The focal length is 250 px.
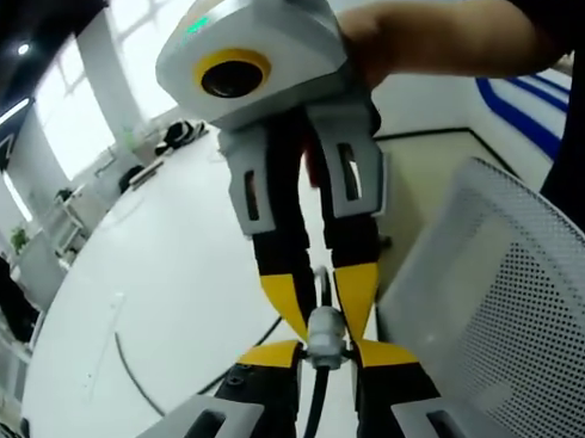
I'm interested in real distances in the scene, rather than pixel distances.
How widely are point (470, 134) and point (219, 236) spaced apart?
2.50m

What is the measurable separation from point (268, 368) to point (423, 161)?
82.14 inches

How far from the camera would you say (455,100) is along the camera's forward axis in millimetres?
1797

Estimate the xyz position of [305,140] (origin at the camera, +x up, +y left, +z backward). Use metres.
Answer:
(0.046, -0.007, -0.142)

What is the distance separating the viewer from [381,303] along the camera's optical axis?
306mm

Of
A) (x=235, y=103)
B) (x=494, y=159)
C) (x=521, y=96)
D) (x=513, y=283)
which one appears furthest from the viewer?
(x=494, y=159)

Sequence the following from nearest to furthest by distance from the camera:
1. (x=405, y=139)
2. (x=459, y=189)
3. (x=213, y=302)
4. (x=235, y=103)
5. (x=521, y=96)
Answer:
(x=235, y=103) → (x=459, y=189) → (x=213, y=302) → (x=521, y=96) → (x=405, y=139)

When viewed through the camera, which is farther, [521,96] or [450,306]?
[521,96]

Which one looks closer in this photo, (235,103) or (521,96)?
(235,103)

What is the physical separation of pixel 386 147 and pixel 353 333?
7.532ft

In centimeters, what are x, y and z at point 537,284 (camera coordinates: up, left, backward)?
(-4.1, -15.3, -9.8)

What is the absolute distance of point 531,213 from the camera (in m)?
0.10

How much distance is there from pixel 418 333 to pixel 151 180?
4.076 ft

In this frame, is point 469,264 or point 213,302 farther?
point 213,302

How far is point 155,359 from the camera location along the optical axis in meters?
0.35

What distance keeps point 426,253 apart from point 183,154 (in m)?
1.28

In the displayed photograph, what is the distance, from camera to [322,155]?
4.82 inches

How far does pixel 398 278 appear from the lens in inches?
10.39

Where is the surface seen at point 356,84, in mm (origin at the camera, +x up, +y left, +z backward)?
(65, -29, -106)

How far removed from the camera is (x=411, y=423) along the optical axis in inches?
1.64

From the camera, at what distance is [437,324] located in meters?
0.20

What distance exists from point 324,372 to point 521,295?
14.1 cm

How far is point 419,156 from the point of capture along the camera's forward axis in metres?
1.87
